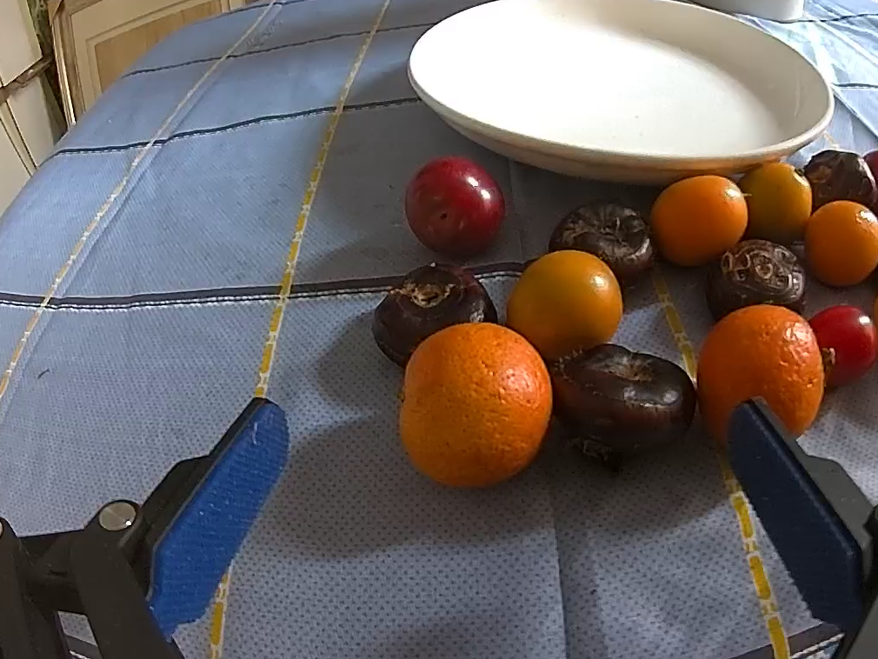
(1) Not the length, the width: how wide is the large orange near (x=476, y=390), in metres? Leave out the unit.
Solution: 0.039
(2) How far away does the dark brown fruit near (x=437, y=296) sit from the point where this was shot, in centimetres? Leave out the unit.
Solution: 18.7
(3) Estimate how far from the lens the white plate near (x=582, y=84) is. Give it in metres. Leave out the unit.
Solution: 0.329
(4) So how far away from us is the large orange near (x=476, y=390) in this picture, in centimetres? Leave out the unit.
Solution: 13.1
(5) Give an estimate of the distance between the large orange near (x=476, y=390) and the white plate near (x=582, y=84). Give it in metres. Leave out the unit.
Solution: 0.250
